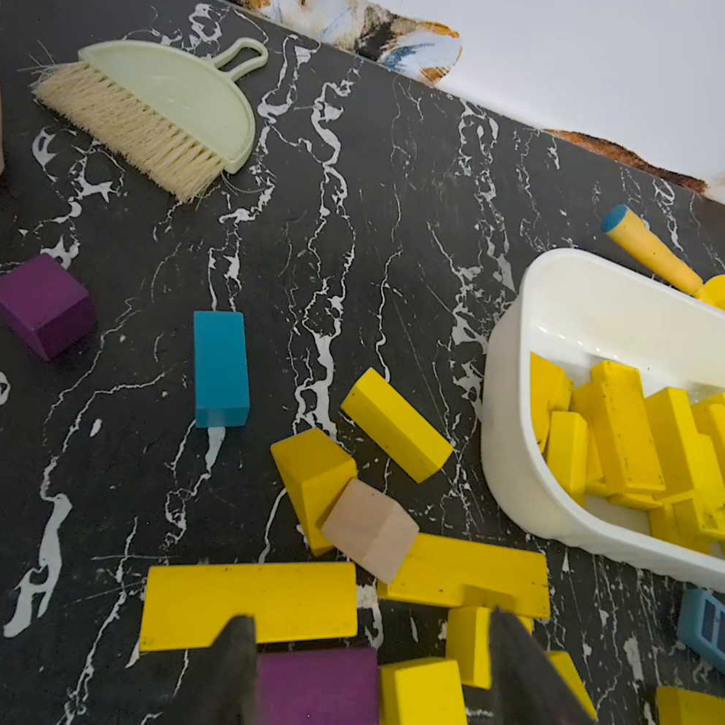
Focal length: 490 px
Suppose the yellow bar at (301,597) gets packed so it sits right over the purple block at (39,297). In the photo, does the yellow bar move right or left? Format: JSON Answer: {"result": "left"}
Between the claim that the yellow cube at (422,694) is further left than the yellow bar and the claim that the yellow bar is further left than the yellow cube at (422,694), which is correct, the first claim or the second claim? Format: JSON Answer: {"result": "the second claim"}
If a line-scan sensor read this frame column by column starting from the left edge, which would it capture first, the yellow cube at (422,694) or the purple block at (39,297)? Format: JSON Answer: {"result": "the purple block"}
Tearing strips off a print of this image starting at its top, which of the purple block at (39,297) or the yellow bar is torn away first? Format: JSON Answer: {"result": "the purple block"}
